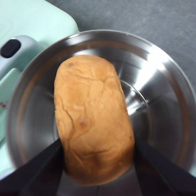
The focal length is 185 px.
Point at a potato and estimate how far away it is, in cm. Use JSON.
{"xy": [93, 118], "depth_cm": 10.5}
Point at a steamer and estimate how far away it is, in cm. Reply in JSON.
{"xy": [169, 118], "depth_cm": 16.2}
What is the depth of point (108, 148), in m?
0.101
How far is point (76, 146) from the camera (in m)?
0.100
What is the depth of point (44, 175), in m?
0.085
